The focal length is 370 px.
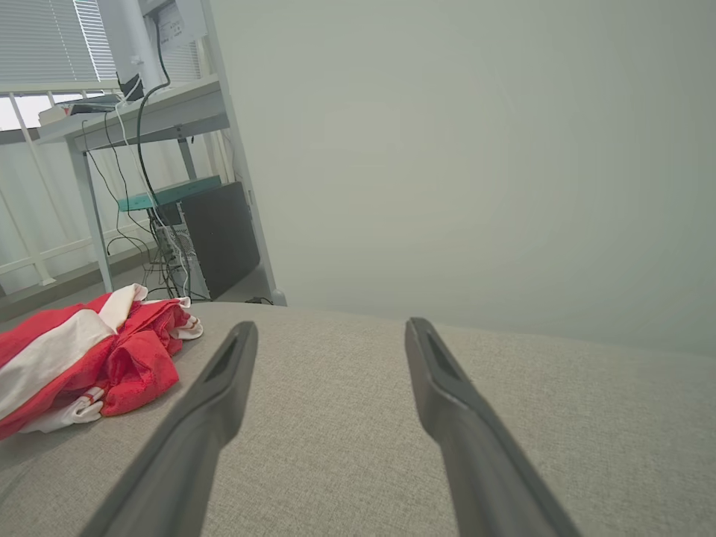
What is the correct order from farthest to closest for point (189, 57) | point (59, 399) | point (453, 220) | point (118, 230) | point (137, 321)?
1. point (118, 230)
2. point (189, 57)
3. point (453, 220)
4. point (137, 321)
5. point (59, 399)

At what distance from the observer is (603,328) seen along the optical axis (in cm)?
61.3

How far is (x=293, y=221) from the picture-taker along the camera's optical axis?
833 mm

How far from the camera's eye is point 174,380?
13.35 inches

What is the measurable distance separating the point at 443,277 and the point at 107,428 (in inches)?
22.72

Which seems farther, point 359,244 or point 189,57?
point 189,57

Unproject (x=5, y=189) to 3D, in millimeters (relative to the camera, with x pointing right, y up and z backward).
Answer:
(-1701, 393, -1627)

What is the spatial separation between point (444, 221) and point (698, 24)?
1.260ft

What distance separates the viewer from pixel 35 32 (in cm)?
169.1

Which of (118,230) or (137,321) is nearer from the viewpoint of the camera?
(137,321)

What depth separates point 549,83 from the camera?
1.779 feet

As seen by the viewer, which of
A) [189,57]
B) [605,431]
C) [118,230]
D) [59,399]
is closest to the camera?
[605,431]

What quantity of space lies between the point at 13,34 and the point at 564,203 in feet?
7.93

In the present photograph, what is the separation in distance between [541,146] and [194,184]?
1.23 meters

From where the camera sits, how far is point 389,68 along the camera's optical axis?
0.63 metres

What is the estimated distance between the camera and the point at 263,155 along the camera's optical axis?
80.7 centimetres

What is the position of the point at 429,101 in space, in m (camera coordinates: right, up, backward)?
(0.112, 0.266, -0.619)

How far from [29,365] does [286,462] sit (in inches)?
9.31

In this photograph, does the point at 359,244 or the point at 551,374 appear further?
the point at 359,244

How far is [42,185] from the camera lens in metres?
1.76

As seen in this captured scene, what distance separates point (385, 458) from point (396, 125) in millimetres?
556

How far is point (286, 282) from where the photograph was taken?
91.1 cm

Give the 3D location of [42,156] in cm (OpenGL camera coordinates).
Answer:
(-160.2, 57.8, -175.2)
